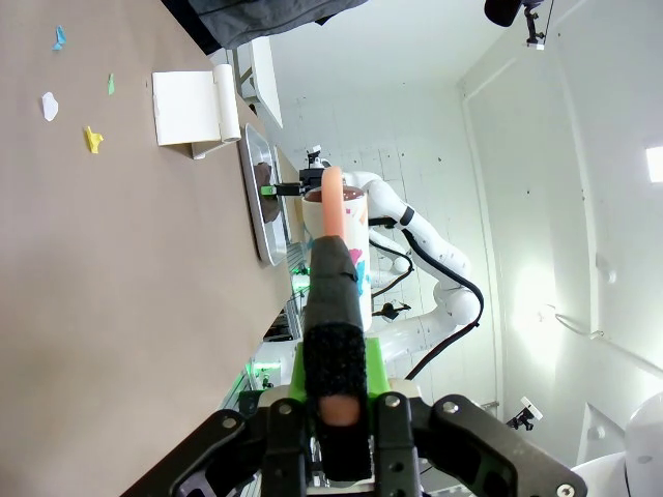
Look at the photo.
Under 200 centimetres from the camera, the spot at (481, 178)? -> no
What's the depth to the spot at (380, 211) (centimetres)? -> 92.7 centimetres
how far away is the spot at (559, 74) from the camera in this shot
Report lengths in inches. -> 84.8 inches
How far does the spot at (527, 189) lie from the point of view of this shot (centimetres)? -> 303.4 centimetres
